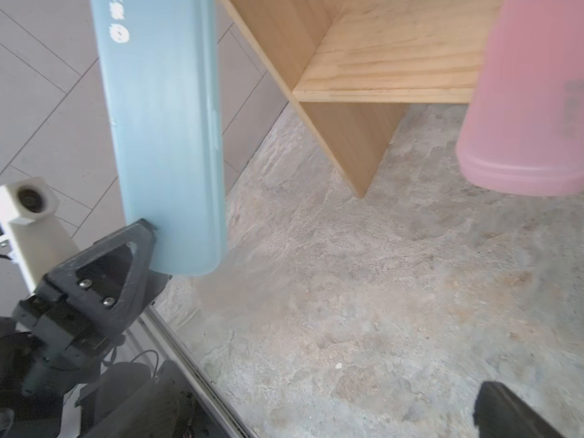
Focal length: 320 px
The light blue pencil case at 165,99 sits 0.204 m from the gripper's fingertips.
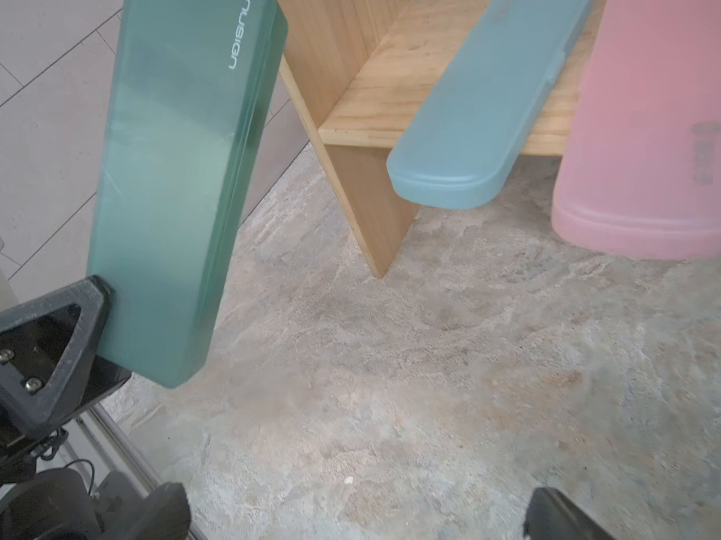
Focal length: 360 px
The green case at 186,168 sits 0.168 m from the gripper's fingertips.
